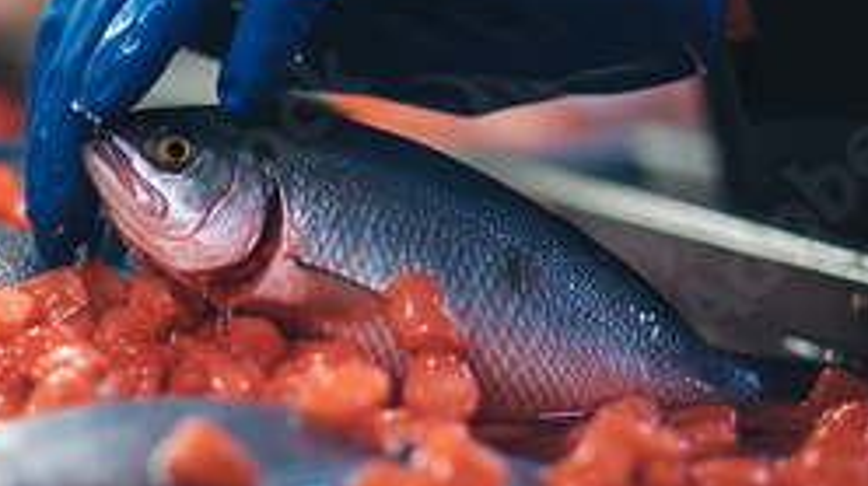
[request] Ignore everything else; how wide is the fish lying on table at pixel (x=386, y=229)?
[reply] Roughly 59 millimeters.
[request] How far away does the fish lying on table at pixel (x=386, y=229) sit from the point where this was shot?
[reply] Roughly 511 millimeters.
